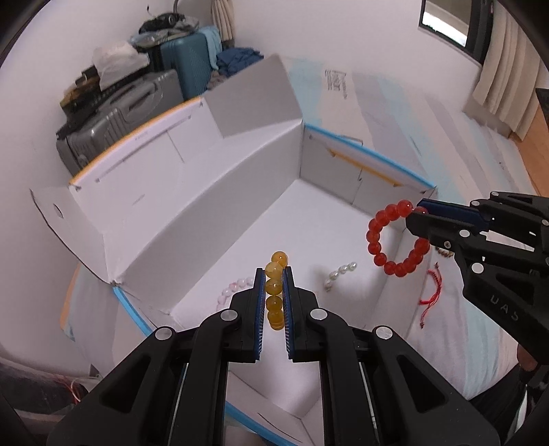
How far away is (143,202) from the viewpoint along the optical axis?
0.344m

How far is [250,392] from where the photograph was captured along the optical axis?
18.6 cm

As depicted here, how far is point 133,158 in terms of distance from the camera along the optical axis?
1.053 feet

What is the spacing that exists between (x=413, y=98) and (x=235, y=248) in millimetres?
1131

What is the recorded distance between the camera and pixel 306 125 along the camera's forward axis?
0.302 m

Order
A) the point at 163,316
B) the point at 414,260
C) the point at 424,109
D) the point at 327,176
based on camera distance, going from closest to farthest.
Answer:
the point at 414,260 < the point at 163,316 < the point at 327,176 < the point at 424,109

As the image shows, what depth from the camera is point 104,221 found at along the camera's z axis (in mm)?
296

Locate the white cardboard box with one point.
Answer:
(205, 219)

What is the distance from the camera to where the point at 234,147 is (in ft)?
1.302

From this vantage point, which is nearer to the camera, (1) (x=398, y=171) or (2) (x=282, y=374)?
(2) (x=282, y=374)

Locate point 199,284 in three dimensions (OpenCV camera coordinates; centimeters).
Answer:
(-10.2, 8.3, 27.3)

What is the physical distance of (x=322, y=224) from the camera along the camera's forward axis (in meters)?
0.333

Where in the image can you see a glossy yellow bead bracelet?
(274, 292)

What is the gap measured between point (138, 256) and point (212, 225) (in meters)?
0.102

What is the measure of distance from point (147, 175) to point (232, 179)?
9.01 inches

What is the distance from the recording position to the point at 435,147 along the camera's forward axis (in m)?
0.542

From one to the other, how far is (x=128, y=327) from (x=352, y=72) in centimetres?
124.9

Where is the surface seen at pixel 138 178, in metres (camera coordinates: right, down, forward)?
(-0.254, -0.089, 0.337)

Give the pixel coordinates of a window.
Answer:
(446, 20)

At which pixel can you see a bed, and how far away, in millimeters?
(394, 113), 646 millimeters

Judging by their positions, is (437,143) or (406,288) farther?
(437,143)
